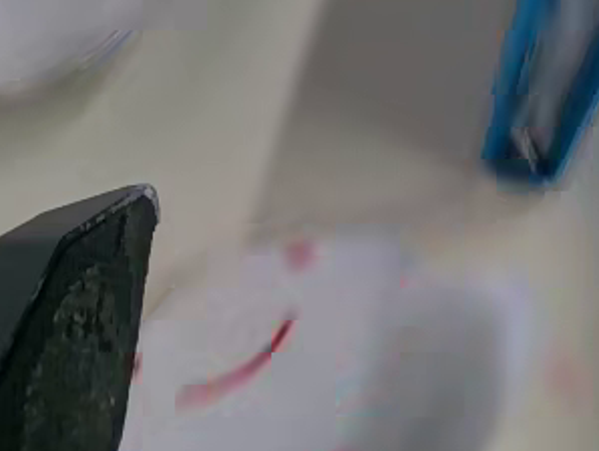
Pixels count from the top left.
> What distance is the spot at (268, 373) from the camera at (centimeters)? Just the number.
18.3
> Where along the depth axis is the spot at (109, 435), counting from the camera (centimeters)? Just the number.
8.7
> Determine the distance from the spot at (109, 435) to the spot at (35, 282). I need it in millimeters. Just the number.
23
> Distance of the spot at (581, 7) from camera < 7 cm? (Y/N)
N
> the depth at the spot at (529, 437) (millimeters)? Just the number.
171
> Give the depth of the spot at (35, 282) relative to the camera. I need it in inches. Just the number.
2.8
